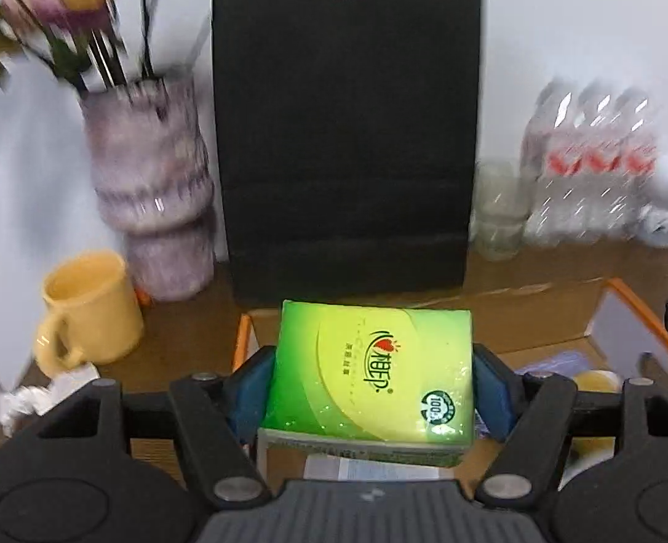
The estimated depth of the cardboard box near (611,316) from the camera is 14.2 inches.
The depth of the spot at pixel (629,38) is 18.0 inches.
When the green tissue pack near (371,374) and the spot at pixel (26,138) are compared by camera distance, the farther is the spot at pixel (26,138).
Measured point to point, the green tissue pack near (371,374) and the spot at pixel (333,120) are 12.7 inches apart.
The distance separating the spot at pixel (419,266) and the cardboard box near (611,316) is roughly 8.1 inches.
Measured from the camera, the spot at pixel (428,186) is 17.3 inches away.
The depth at the spot at pixel (333,120) is 16.0 inches.
